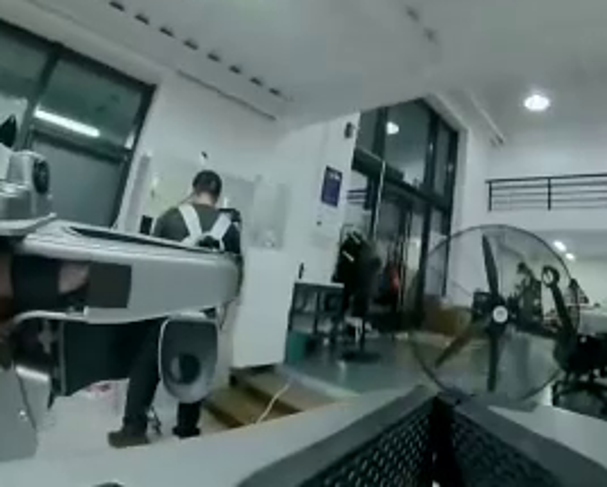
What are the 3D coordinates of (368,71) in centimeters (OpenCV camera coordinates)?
(46.9, -145.3, 268.3)

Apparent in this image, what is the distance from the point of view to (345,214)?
14.287 feet

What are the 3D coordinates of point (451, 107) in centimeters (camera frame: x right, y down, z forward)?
(263.4, -258.3, 568.1)

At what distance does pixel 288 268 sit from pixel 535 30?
2.788m

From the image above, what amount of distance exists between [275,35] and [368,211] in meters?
2.892

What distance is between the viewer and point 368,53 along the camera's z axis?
244.8 centimetres

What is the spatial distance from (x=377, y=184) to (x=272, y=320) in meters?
2.749

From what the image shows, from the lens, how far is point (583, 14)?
4.325 ft

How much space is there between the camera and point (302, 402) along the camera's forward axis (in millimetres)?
2475

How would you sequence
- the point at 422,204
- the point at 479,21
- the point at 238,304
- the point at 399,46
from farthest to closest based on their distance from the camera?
the point at 422,204
the point at 238,304
the point at 399,46
the point at 479,21

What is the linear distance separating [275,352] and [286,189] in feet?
5.191

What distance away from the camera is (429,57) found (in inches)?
83.49

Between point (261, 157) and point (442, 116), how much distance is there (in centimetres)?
439.7

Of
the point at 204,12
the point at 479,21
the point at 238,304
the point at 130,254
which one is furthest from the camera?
the point at 238,304

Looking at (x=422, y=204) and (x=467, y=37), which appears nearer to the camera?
(x=467, y=37)

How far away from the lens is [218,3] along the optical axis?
2.267m

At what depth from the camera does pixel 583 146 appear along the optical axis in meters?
4.952

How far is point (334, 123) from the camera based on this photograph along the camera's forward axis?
4.108m

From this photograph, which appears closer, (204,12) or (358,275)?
(204,12)

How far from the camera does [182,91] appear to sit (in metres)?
3.024

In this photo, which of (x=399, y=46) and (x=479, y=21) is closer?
(x=479, y=21)

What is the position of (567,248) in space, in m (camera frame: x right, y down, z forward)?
(4.878, 0.156, 5.145)

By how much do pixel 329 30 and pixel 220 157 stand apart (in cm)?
152.0
